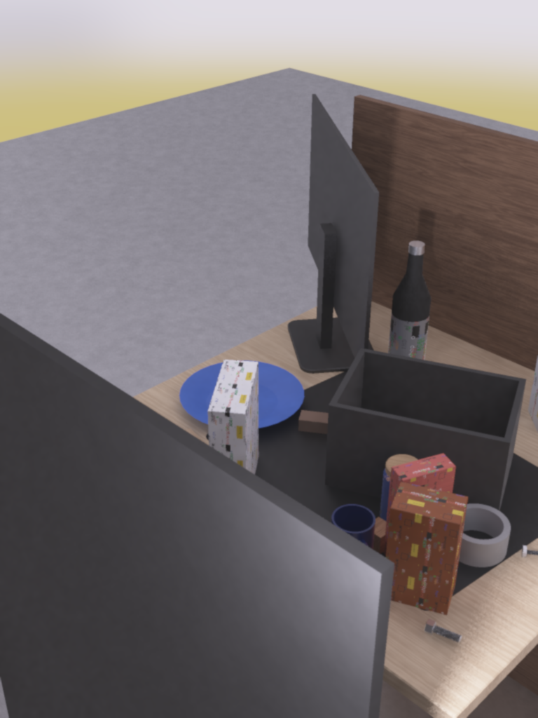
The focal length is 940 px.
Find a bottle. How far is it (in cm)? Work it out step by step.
Location: (410, 308)
Endpoints: (393, 297), (430, 301)
Apparent span = sqrt((430 - 393)^2 + (301 - 297)^2) = 37 px
Physical span ≈ 7.2 cm
Distance = focal length * physical span / apparent span = 940 * 7.2 / 37 = 182.9 cm
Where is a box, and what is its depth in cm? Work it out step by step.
Location: (425, 545)
Endpoints: (387, 543), (459, 553)
Apparent span = sqrt((459 - 387)^2 + (553 - 543)^2) = 73 px
Physical span ≈ 10.4 cm
Distance = focal length * physical span / apparent span = 940 * 10.4 / 73 = 133.9 cm
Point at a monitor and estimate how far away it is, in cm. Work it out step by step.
Location: (339, 252)
Endpoints: (329, 371), (337, 128)
Apparent span = sqrt((337 - 329)^2 + (371 - 128)^2) = 243 px
Physical span ≈ 49.7 cm
Distance = focal length * physical span / apparent span = 940 * 49.7 / 243 = 192.3 cm
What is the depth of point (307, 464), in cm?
170.6
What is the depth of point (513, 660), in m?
1.334
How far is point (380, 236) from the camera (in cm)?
215.4
